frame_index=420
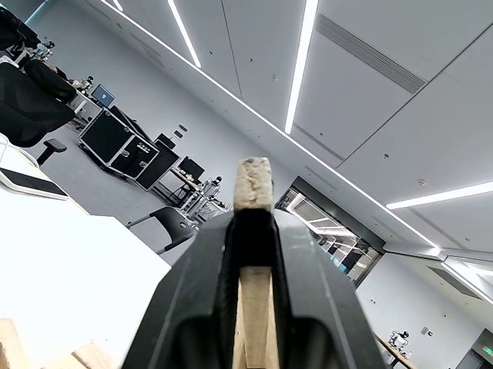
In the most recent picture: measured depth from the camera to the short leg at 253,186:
0.081 m
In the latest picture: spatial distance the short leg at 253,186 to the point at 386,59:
2.565 m
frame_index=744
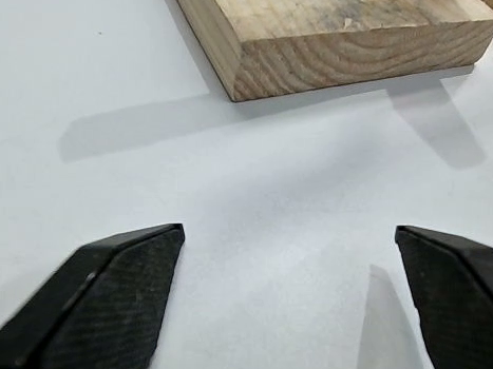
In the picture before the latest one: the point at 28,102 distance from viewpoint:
1.502 m
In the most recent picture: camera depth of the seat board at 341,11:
0.142 m
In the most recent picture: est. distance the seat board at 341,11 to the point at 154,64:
0.085 m
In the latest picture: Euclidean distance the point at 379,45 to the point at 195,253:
0.123 m
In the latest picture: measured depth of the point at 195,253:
0.101 m
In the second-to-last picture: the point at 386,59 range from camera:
2.014 m
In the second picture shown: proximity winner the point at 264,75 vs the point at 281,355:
the point at 281,355
